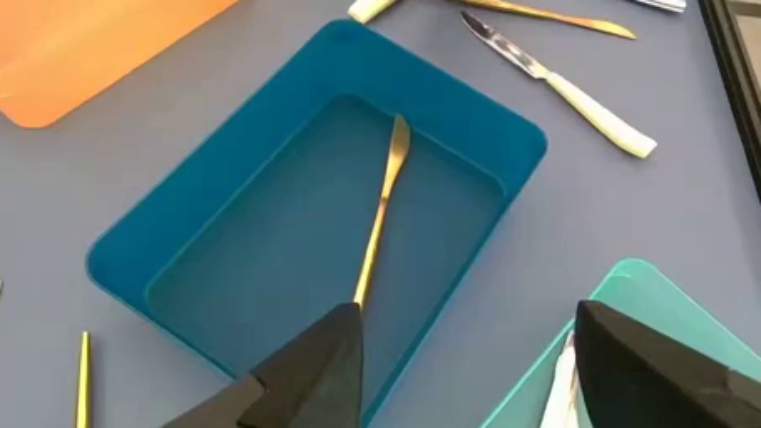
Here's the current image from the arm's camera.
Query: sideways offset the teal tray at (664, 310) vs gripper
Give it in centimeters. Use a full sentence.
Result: The TCP must translate sideways to align with the teal tray at (664, 310), by 15.8cm right.
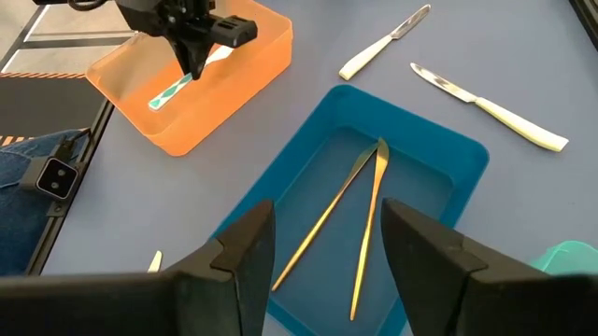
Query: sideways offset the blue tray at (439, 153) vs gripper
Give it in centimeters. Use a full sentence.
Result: The TCP must translate sideways to align with the blue tray at (439, 153), by 15.6cm right.
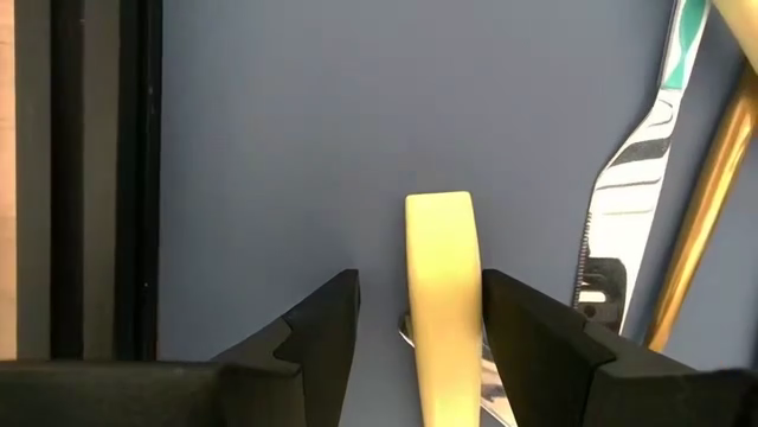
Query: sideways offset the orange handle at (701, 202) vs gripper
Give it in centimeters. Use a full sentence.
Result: The TCP must translate sideways to align with the orange handle at (701, 202), by 8.8cm right.
